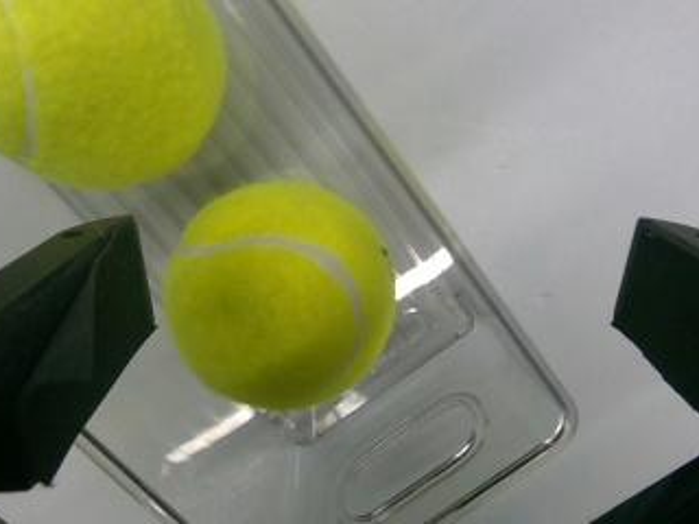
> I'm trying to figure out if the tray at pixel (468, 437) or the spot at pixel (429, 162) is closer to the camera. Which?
Closer: the spot at pixel (429, 162)
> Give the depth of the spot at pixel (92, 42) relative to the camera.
That's 9.7 centimetres.
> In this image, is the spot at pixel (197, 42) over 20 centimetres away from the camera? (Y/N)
N
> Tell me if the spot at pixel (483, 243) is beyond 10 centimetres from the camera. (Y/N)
Y
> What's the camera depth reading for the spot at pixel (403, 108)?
Estimated at 16.6 centimetres.
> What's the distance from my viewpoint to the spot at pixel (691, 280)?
7.4 centimetres, roughly.
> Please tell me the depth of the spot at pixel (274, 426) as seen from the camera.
I'd estimate 19.4 centimetres.
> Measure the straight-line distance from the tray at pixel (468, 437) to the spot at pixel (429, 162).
Straight line: 11.8 centimetres.
